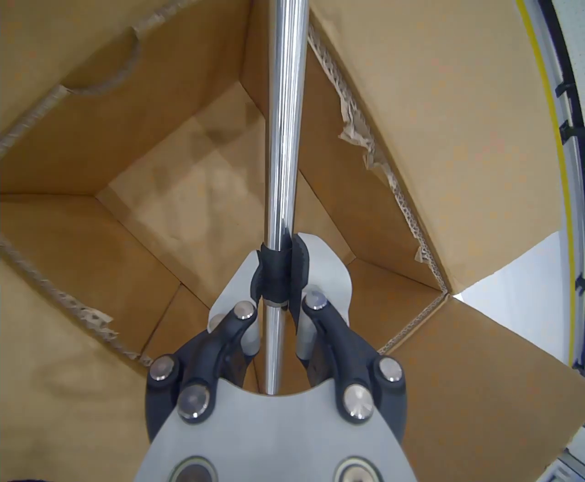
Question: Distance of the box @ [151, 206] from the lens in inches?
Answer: 10.2

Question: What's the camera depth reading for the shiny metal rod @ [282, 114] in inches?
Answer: 3.3

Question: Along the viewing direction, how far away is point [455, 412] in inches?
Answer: 5.7

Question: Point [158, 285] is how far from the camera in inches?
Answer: 9.5

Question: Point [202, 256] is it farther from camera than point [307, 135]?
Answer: yep

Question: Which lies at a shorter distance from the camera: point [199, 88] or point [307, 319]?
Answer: point [307, 319]

